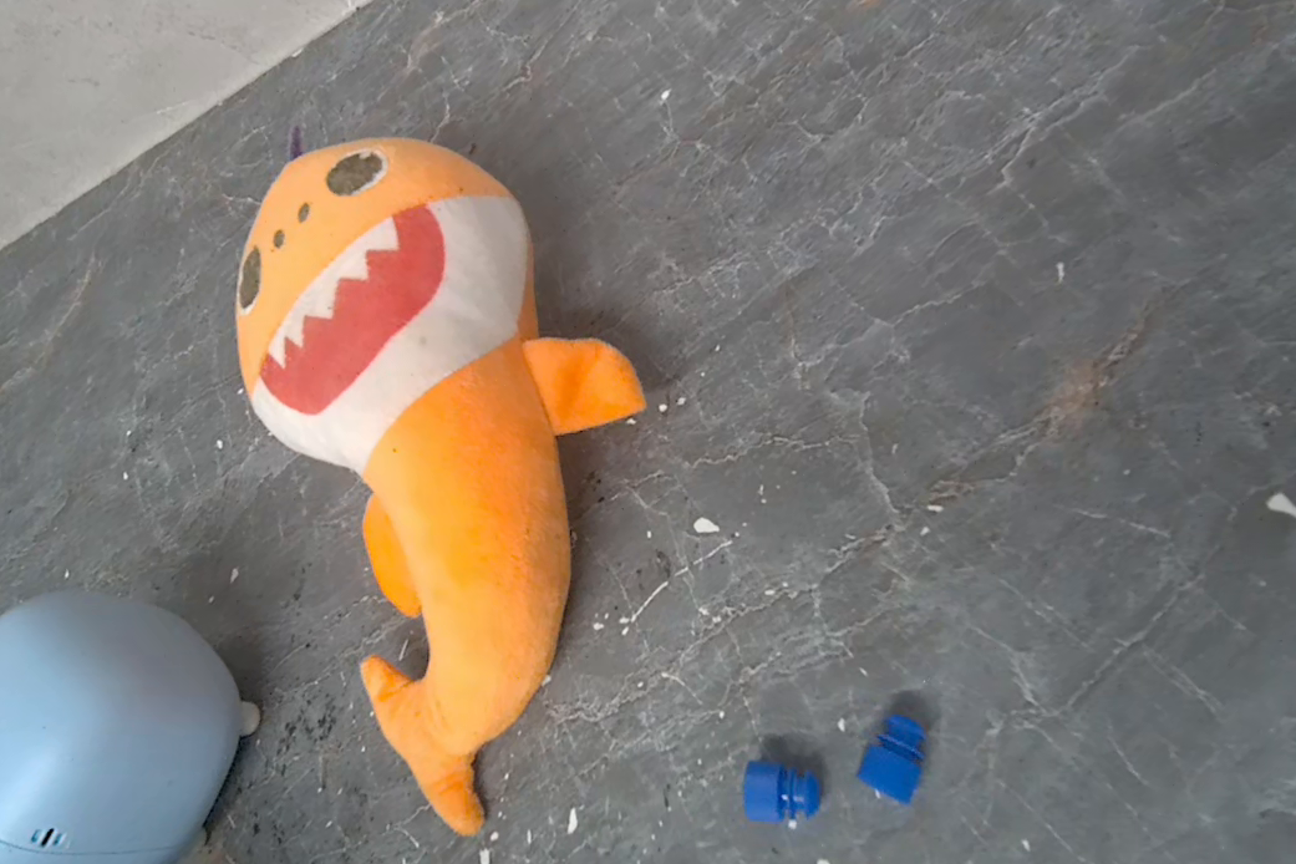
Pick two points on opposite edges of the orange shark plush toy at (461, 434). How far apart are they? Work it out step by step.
Actual size: about 18.0 cm
Edges: (346, 145), (551, 659)
Size in pixels = sqrt((551 - 346)^2 + (659 - 145)^2) = 553 px
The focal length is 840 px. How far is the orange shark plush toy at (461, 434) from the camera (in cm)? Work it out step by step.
Depth = focal length * actual size / size in pixels = 840 * 18.0 / 553 = 27.3 cm
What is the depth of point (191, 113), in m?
0.528
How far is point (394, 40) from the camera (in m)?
0.453
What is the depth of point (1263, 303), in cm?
23.2
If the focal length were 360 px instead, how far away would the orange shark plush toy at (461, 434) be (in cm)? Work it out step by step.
Depth = focal length * actual size / size in pixels = 360 * 18.0 / 553 = 11.7 cm
